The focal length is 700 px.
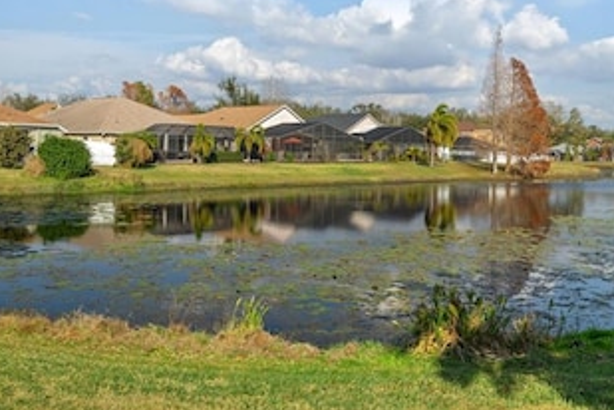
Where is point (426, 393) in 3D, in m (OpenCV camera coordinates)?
(1.19, 1.86, 7.16)

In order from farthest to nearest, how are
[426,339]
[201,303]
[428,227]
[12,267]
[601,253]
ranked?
1. [428,227]
2. [601,253]
3. [12,267]
4. [201,303]
5. [426,339]

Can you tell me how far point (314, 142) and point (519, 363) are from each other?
193 ft

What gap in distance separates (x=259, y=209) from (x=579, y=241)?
14.2 m

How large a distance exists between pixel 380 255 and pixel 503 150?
49996 millimetres

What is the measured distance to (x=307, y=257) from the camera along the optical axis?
19447 millimetres

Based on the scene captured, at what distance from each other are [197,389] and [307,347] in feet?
11.1

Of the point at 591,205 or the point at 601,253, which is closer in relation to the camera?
the point at 601,253

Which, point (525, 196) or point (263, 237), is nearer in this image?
point (263, 237)

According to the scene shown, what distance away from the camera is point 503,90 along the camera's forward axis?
213ft

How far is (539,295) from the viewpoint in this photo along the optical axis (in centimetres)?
1525

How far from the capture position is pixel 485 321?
33.4 feet

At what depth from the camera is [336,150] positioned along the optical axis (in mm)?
68749

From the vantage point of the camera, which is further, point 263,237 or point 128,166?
point 128,166

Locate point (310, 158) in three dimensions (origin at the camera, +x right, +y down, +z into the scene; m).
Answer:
(0.38, -4.60, 66.85)

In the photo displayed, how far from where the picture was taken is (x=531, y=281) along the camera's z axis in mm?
16755

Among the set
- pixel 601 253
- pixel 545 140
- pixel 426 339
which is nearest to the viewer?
pixel 426 339

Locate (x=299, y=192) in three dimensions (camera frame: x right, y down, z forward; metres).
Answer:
(-0.49, -0.87, 42.85)

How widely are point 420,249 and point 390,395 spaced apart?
1453cm

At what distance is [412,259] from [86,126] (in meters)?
41.9

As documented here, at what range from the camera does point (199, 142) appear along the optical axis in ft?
172

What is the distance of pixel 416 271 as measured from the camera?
17.7 m

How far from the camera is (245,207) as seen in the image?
33.1 m
